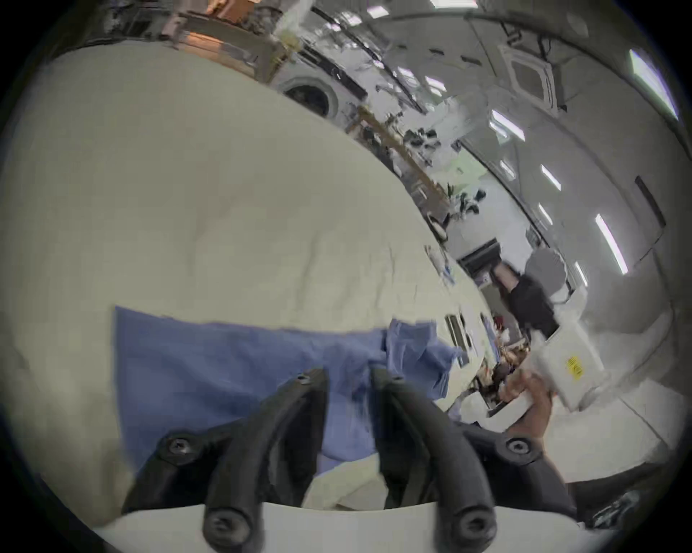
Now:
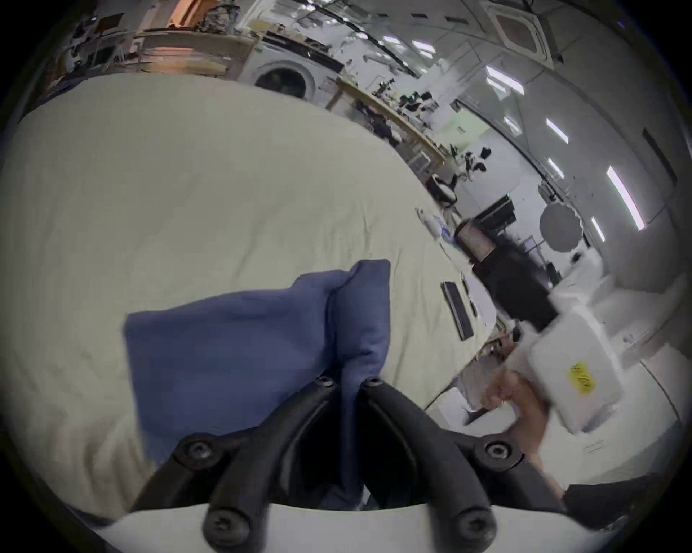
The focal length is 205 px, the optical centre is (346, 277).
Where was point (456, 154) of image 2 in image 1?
[451, 194]
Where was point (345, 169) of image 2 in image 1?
[371, 201]
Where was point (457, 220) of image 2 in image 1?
[450, 259]
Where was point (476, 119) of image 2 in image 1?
[475, 161]
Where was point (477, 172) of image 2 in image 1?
[470, 213]
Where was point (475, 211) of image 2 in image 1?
[463, 251]
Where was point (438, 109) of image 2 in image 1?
[439, 148]
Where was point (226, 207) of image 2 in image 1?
[287, 218]
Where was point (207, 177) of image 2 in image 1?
[266, 182]
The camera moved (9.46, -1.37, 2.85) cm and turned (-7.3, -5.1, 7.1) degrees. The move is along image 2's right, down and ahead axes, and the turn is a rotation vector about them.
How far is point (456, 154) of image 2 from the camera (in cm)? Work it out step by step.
Same point in image 1: (451, 194)
Lens distortion: too large to triangulate
Estimated depth ≈ 310.8 cm
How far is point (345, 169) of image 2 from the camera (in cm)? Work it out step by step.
Same point in image 1: (371, 201)
Lens distortion: too large to triangulate
Estimated depth ≈ 51.3 cm
